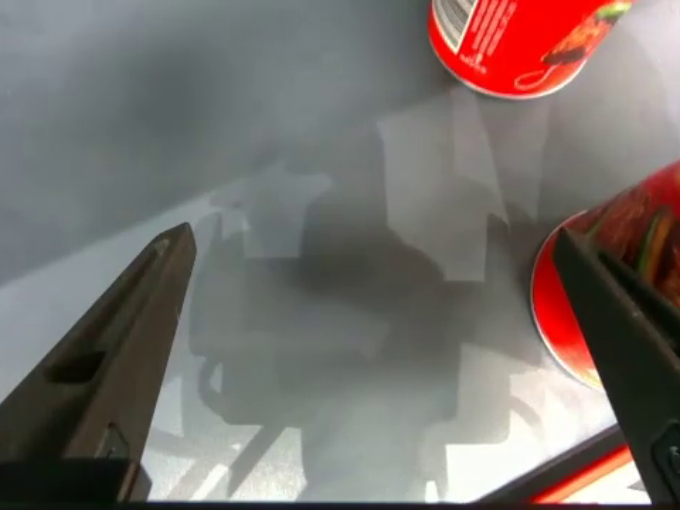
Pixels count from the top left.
At what distance from the camera does the spot at pixel <424, 468> appear? Answer in millimeters. 155 mm.
Give the 3D distance separating the spot at pixel <424, 468> and the spot at pixel <374, 173>. Answer in millimeters. 109 mm.
What's the extra depth of the spot at pixel <36, 323> beyond the spot at pixel <123, 434>? Answer in millimeters. 85 mm.
From this vantage point, how far off is the spot at pixel <428, 261>? Answer in millimeters. 173 mm.
Say the depth of the spot at pixel <231, 116>. Answer in millimeters. 189 mm.
What's the depth of the spot at pixel <588, 417> in this frame? Answer in millimeters. 158 mm.
Find the distance between the spot at pixel <588, 417> and the spot at pixel <123, 434>. Answer in millimeters. 148 mm.
What's the depth of the spot at pixel <374, 173> in this frame? Answer in millimeters. 182 mm.
